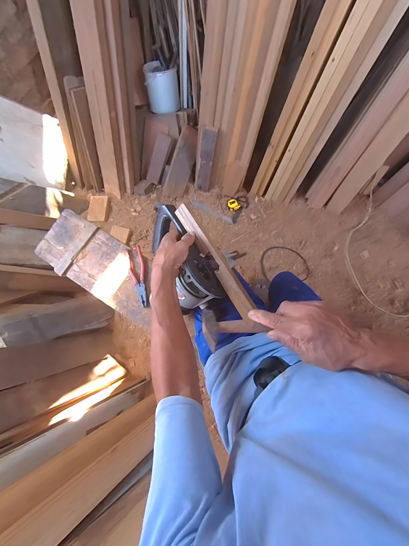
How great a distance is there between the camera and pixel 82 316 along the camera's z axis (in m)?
1.03

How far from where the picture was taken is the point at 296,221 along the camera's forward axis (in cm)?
134.6

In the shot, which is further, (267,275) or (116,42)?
(267,275)

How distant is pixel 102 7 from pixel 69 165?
76.7cm

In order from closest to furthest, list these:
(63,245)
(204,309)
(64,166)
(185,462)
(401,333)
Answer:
1. (185,462)
2. (204,309)
3. (63,245)
4. (401,333)
5. (64,166)

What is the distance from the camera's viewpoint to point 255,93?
0.94 metres

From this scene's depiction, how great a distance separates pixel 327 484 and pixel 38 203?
4.712 ft

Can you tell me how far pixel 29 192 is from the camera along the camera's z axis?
3.631 ft

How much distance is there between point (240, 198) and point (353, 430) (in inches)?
51.00

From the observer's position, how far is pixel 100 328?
3.696ft

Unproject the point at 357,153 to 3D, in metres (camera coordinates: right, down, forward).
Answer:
(0.722, -0.564, 1.068)

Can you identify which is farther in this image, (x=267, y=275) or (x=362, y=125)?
(x=267, y=275)

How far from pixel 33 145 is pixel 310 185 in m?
1.51

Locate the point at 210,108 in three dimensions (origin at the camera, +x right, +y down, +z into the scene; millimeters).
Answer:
(27, -760, 1044)

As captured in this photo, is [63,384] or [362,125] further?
[362,125]

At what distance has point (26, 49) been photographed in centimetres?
104.6

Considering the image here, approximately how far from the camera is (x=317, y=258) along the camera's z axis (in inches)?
51.17

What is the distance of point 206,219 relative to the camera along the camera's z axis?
4.536ft

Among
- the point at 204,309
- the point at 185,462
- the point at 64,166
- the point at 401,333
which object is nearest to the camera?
the point at 185,462

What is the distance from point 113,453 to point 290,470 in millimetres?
634

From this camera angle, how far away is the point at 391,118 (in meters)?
0.92

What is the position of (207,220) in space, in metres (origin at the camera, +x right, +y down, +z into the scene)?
(0.019, -0.323, 1.378)

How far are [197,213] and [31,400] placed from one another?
114.1 centimetres
